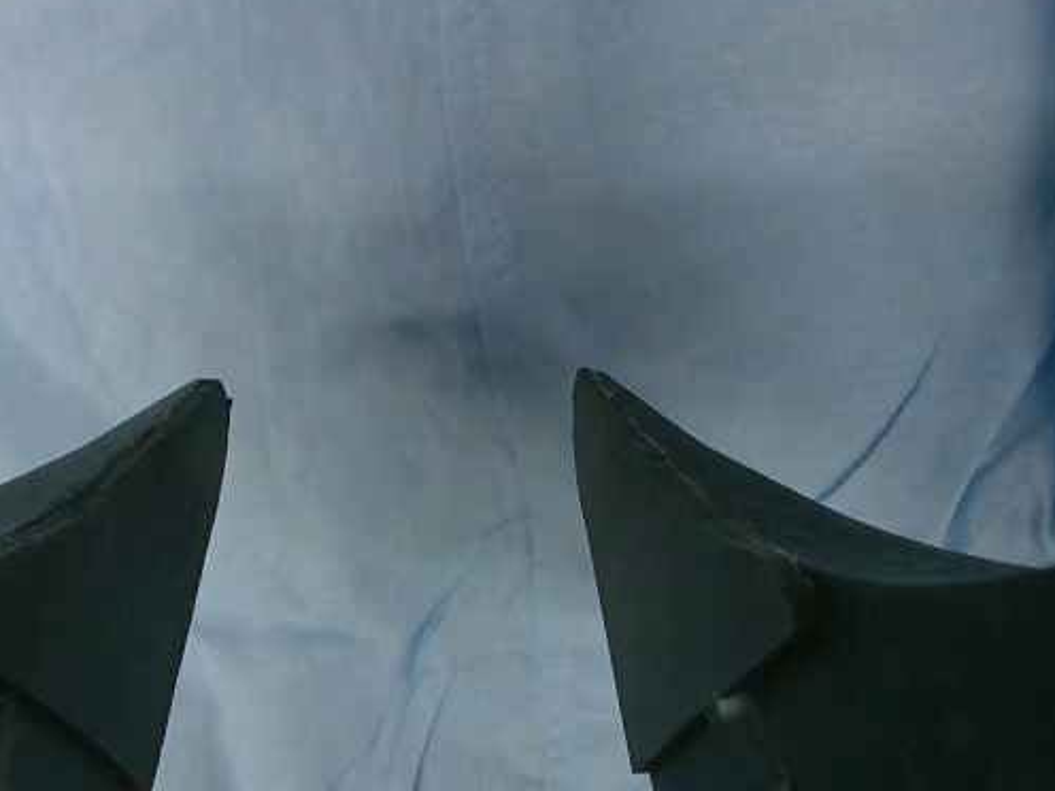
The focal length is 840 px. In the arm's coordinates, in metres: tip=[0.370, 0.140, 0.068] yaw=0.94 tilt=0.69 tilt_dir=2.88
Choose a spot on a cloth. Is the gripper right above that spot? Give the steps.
Cloth: pixel (373, 98)
Spot straight below the gripper: (450, 337)
Gap right in the image ≈ -0.015 m
Gap up in the image ≈ 0.051 m
Image right, in the arm's axes = (cos(yaw), sin(yaw)) = (cos(0.94), sin(0.94)) = (0.590, 0.808)
Image up, in the arm's axes = (-sin(yaw), cos(yaw)) = (-0.808, 0.590)
Move = gap right · image right + gap up · image up = -0.015 · (0.590, 0.808) + 0.051 · (-0.808, 0.590) = (-0.050, 0.018) m
Target = tip + move = (0.370, 0.140) + (-0.050, 0.018) = (0.320, 0.158) m
Length of the move = √((-0.050)² + 0.018²) = 0.053 m
Lined up (within 0.02 m)? 0.053 ≥ 0.02, so no
